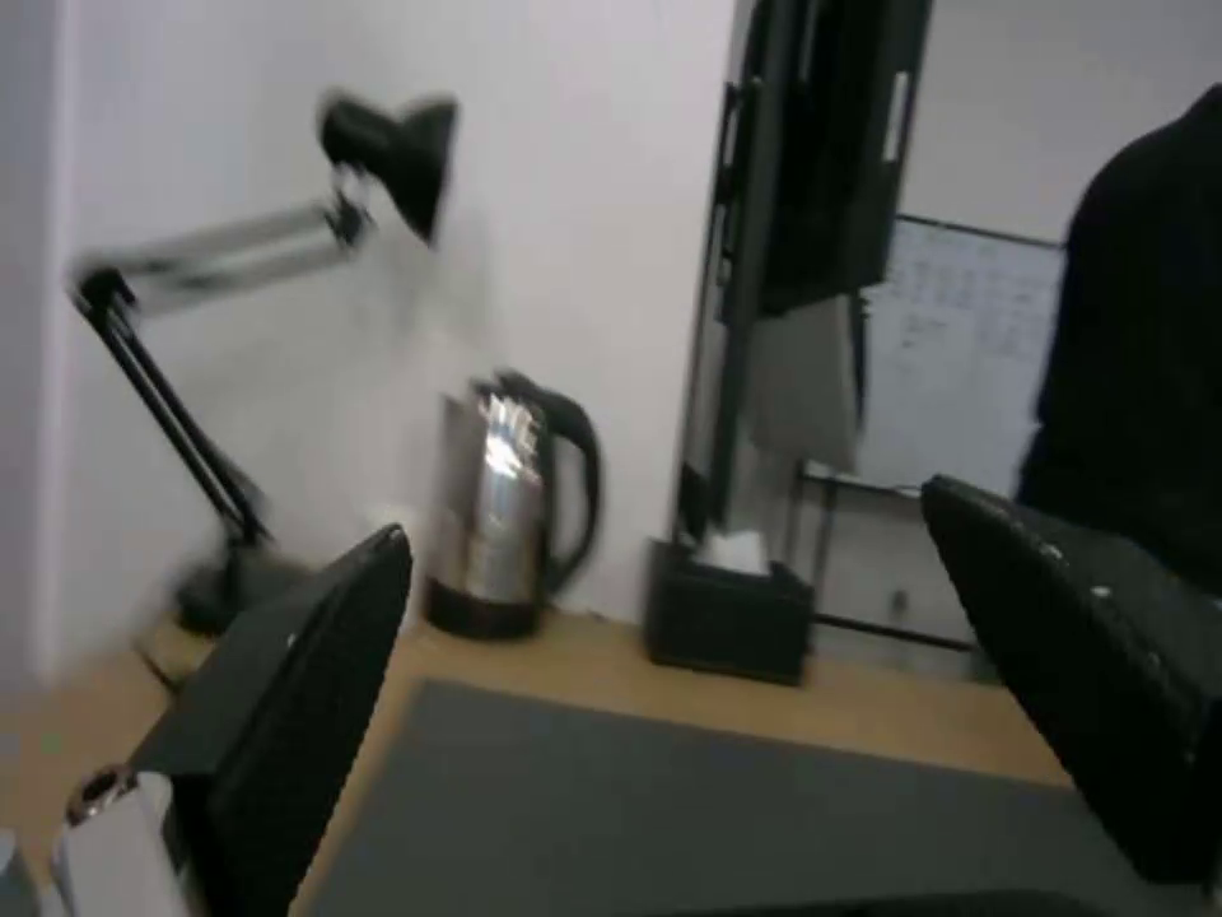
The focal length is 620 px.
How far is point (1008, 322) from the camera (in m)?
2.565
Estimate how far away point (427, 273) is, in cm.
85.3
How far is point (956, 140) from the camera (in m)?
2.537
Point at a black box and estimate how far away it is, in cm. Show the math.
Position in the image: (714, 619)
Opposite edges: (646, 600), (809, 626)
Apparent size = √((809 − 646)² + (626 − 600)²) = 165 px
Actual size ≈ 20.0 cm
Depth = focal length × actual size ÷ apparent size = 620 × 20.0 ÷ 165 = 75.2 cm
